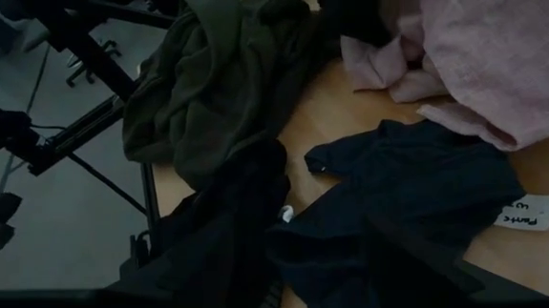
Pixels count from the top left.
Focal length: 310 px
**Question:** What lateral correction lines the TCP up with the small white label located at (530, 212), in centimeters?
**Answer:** Roughly 20.4 centimeters right.

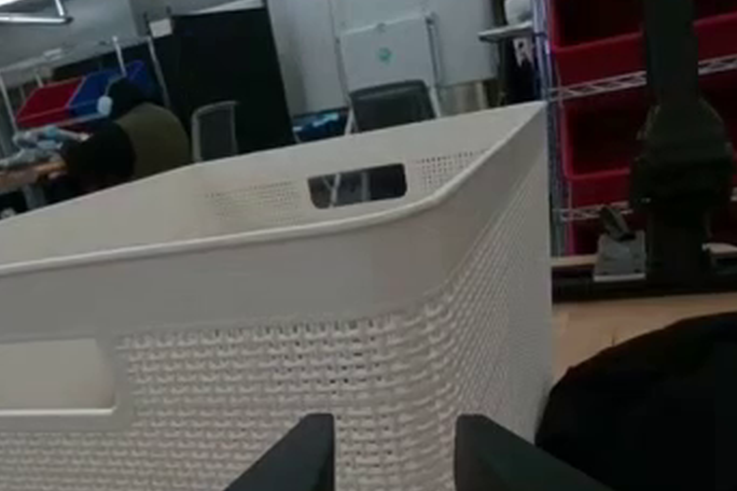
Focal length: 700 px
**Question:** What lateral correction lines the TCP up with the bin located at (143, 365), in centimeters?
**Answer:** Roughly 6.2 centimeters left.

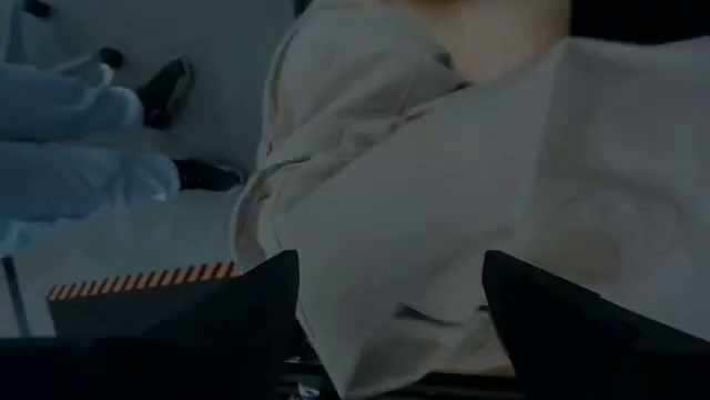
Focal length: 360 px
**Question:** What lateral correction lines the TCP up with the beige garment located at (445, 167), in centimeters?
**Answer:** Roughly 2.0 centimeters right.

